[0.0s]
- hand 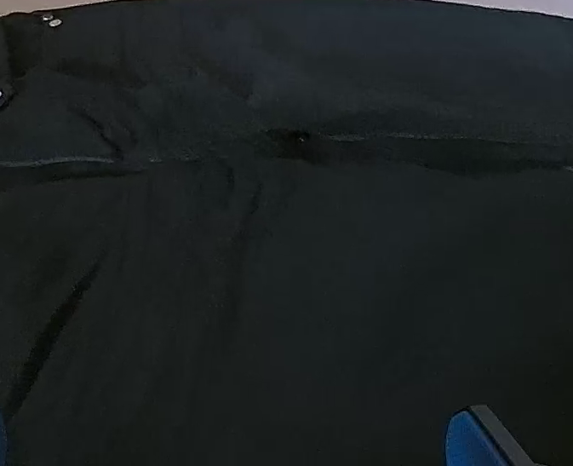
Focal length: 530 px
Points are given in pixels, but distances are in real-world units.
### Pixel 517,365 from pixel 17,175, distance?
275mm or so.

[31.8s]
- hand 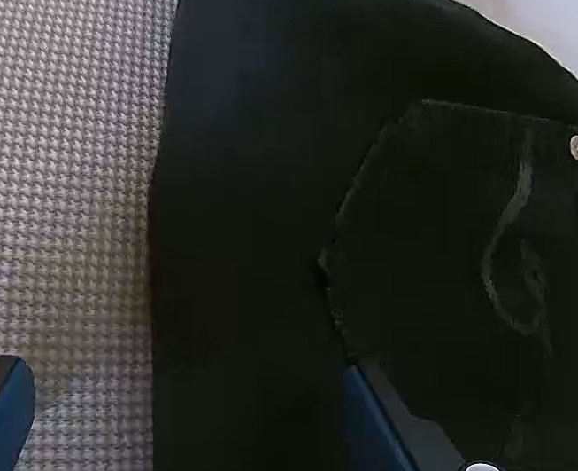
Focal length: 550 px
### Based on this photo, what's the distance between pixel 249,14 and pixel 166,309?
Just about 79mm.

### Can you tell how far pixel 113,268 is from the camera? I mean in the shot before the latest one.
About 232mm.

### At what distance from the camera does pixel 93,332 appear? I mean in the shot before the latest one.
Approximately 213mm.

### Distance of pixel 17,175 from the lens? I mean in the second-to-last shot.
Its depth is about 265mm.

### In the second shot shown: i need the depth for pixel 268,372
Approximately 119mm.

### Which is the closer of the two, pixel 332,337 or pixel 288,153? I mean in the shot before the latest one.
Pixel 332,337 is closer.

